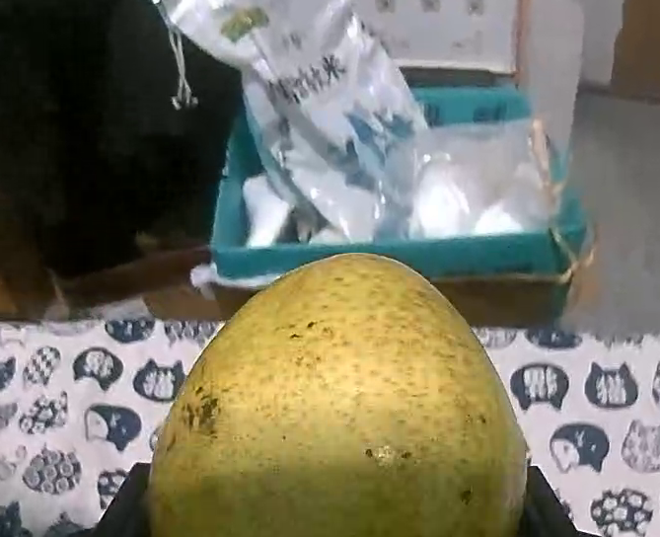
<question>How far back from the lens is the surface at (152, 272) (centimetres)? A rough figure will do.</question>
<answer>86cm</answer>
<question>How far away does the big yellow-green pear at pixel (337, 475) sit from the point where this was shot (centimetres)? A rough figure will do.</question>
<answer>8cm</answer>
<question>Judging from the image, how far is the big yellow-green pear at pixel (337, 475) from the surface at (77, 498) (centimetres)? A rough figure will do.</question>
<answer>32cm</answer>
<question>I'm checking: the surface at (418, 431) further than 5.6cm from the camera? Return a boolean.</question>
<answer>true</answer>
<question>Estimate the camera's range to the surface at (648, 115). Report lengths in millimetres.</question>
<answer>1450mm</answer>
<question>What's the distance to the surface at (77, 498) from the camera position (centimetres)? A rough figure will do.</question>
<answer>33cm</answer>
